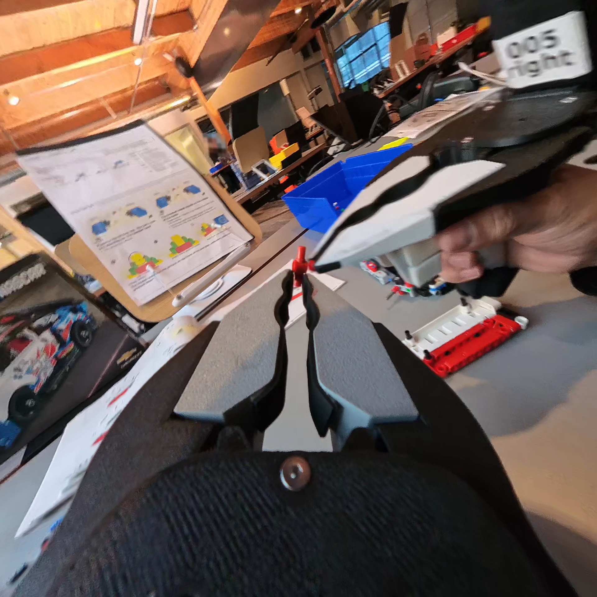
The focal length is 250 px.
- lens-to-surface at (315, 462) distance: 5.1 centimeters
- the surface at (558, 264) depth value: 16.9 centimeters
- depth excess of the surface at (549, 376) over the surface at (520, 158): 6.8 centimeters
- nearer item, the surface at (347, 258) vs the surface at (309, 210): The surface at (347, 258)
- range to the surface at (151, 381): 7.3 centimeters
